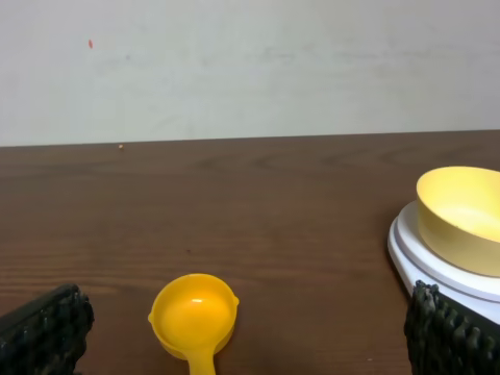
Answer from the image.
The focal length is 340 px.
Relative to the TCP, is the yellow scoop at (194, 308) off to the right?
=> no
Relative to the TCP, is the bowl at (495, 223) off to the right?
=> yes
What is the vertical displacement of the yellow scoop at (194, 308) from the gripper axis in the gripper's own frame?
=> down by 5.6in
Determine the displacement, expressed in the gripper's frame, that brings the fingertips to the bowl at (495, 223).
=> right by 9.3in, down by 4.0in and forward by 8.1in
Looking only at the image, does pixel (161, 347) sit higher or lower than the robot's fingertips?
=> lower
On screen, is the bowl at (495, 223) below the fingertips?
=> no
